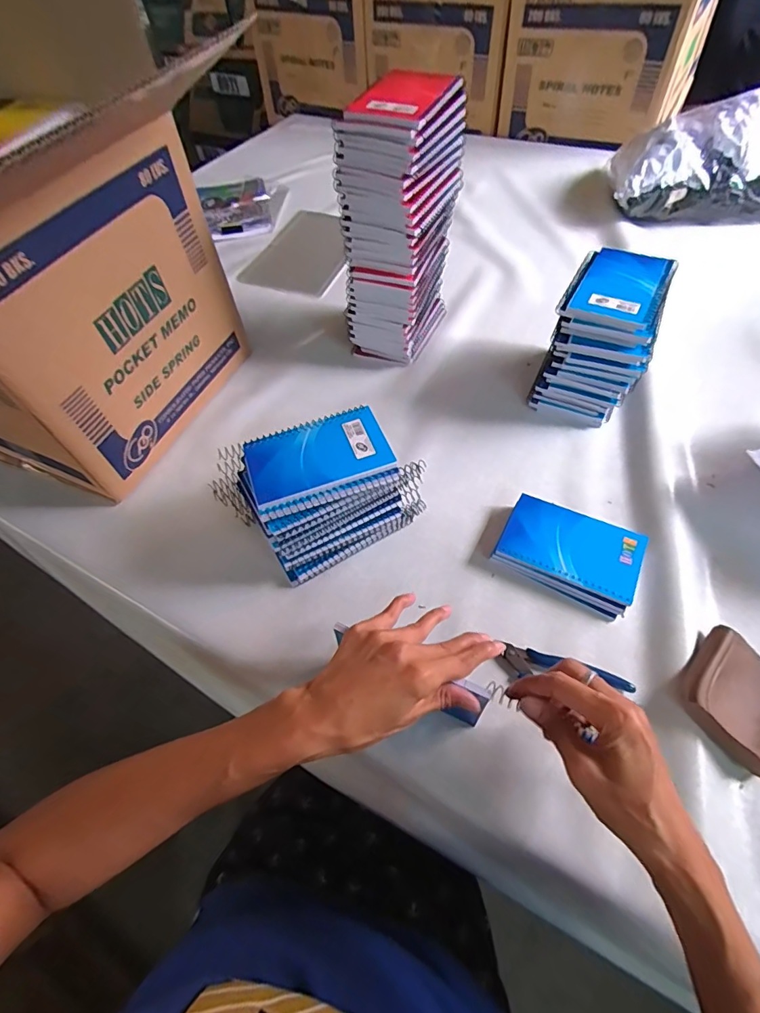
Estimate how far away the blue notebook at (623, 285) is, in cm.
51.0
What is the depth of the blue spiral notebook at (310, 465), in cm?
43.3
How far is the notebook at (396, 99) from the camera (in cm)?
46.8
